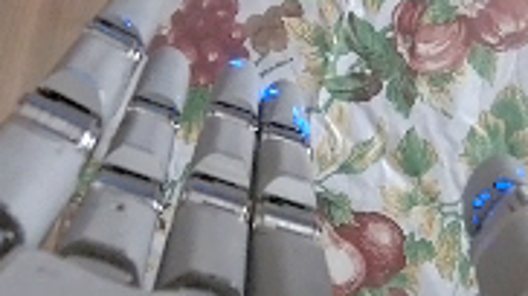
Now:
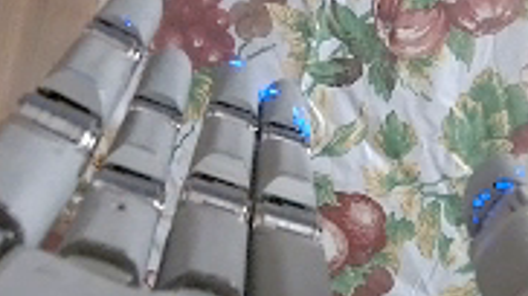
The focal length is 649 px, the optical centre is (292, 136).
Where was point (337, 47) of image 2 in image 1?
[355, 62]
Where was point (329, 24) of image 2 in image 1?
[347, 38]
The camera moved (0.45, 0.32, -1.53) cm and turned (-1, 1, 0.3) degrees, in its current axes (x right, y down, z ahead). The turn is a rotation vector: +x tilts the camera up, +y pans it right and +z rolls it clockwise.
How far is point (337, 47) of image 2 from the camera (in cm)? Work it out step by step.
Same point in image 1: (355, 62)
Lens distortion: small, but non-square pixels can throw off triangulation
Estimated depth ≈ 54.1 cm
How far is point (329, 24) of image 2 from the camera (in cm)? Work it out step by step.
Same point in image 1: (347, 38)
Lens distortion: small, but non-square pixels can throw off triangulation
Estimated depth ≈ 53.7 cm
